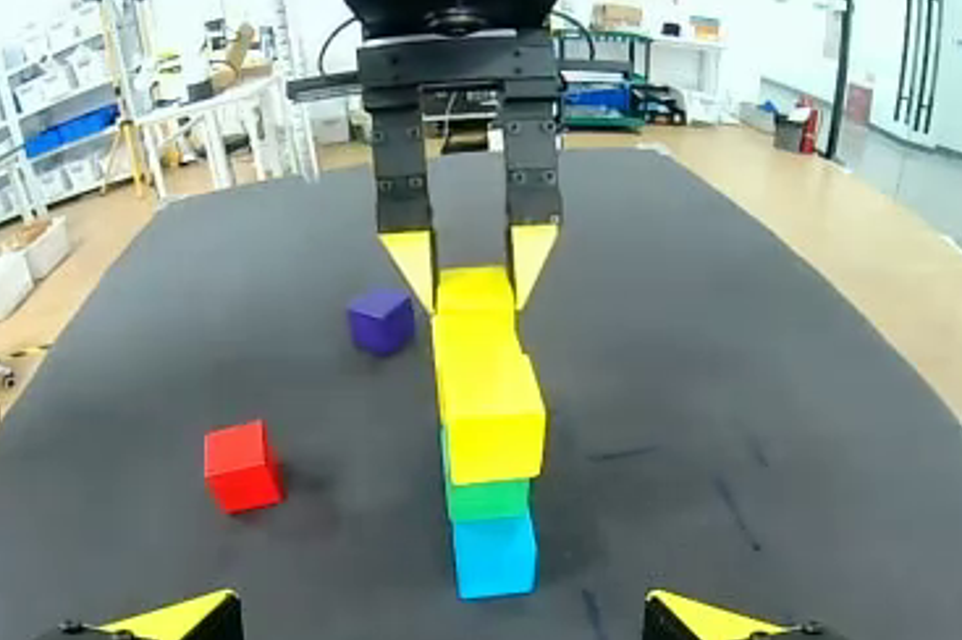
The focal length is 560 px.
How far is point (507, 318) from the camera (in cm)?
20.6
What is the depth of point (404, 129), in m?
0.198
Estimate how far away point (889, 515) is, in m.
0.223
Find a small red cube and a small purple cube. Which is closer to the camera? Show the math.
Small red cube: pixel (245, 478), depth ~ 24.1 cm
Small purple cube: pixel (378, 318), depth ~ 32.4 cm
Depths: 24.1 < 32.4
Closer to the camera: small red cube
